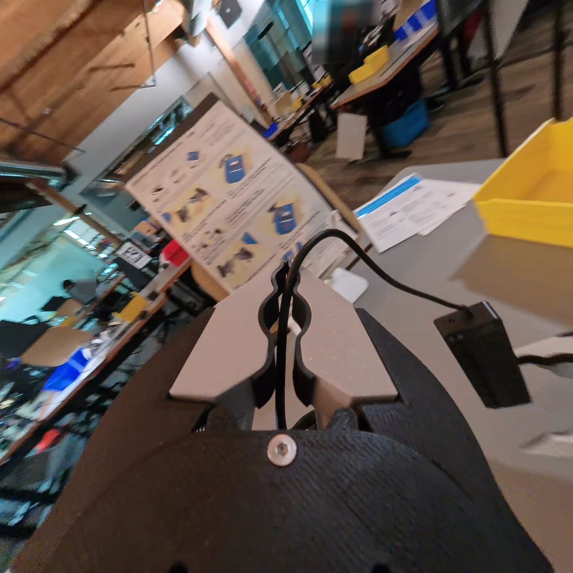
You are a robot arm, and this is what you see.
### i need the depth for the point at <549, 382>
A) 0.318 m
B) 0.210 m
A) 0.318 m

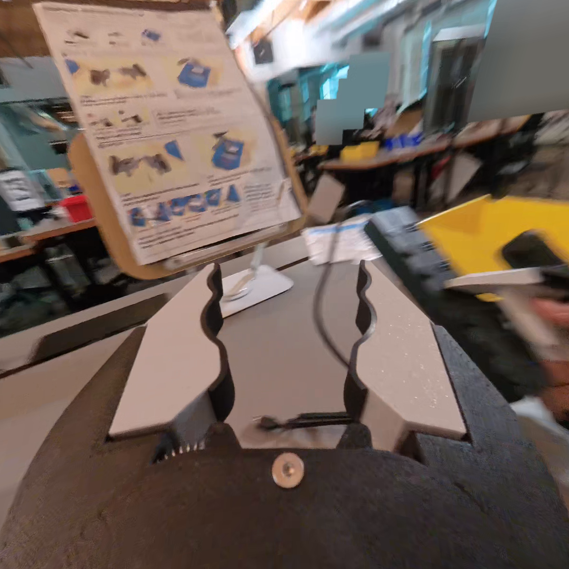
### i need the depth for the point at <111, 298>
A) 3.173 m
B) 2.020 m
B) 2.020 m

